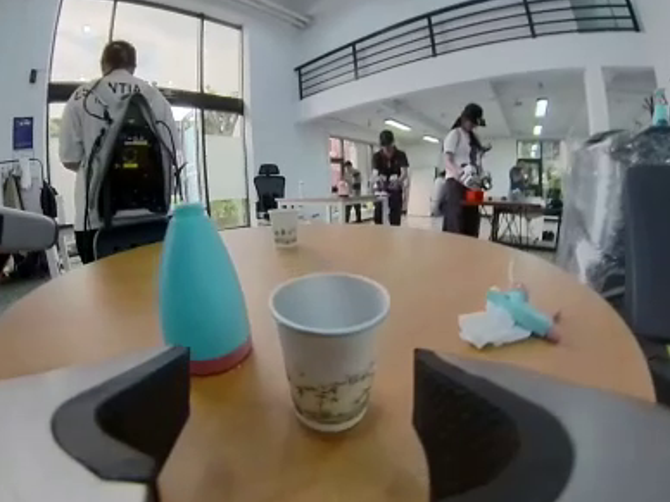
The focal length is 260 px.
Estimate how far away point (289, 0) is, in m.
4.598
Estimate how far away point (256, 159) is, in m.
4.887
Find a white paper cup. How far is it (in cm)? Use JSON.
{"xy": [328, 352], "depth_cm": 12.0}
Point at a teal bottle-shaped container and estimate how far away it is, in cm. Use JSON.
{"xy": [202, 290], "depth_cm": 19.4}
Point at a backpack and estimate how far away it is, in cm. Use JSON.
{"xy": [120, 164], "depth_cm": 82.3}
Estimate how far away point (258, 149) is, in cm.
488.8
